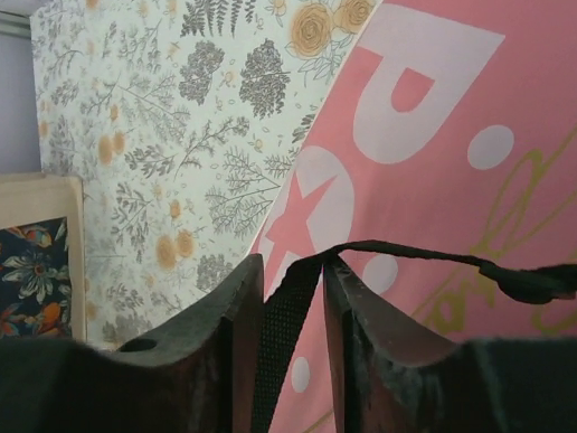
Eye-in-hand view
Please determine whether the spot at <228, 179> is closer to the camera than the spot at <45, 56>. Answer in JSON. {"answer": true}
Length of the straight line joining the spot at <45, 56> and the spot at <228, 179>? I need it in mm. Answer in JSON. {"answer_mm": 488}
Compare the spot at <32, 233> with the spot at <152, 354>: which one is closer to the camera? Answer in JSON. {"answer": "spot at <152, 354>"}
